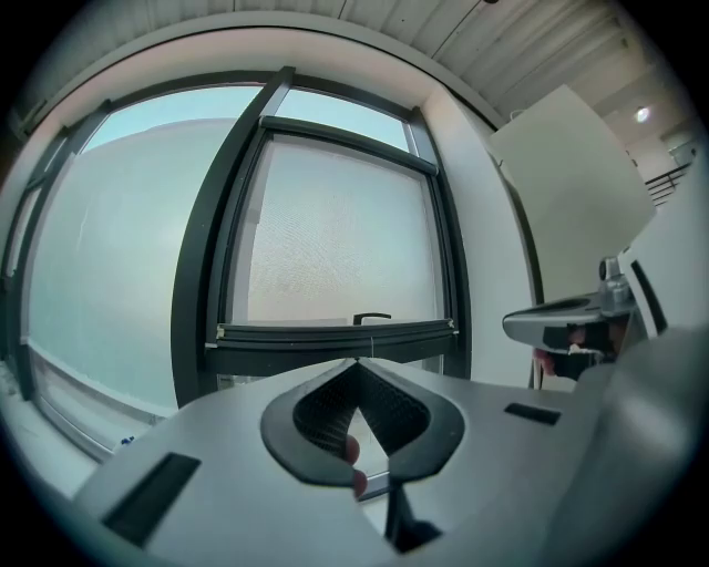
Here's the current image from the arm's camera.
Operator: Going by depth from the camera, is the spot at pixel x=306, y=344 the nearer one relative to the spot at pixel x=462, y=183?
Robot: yes
Operator: From the camera, how far is the spot at pixel x=320, y=148 in metres? Number only.
Robot: 0.61
Operator: camera to the spot at pixel x=421, y=151 distance pls
Measure in metres. Number only.
Robot: 0.86
Operator: From the viewpoint of this shot, is the spot at pixel x=247, y=367 under 0.9 m away?
Robot: yes
Operator: What's the distance to the spot at pixel x=398, y=239 from the camera position in metres? Number only.
Robot: 0.68
Operator: Find the distance between the spot at pixel x=243, y=165 and the camera. Measure in metres. Number only.
Robot: 0.42
Operator: dist the spot at pixel x=243, y=165 to the spot at pixel x=421, y=151 in metres? Number only.
Robot: 1.00
Operator: Kindly provide the distance between the spot at pixel x=306, y=344 and the spot at pixel x=247, y=367. Measure in metres. Number only.
Robot: 0.17
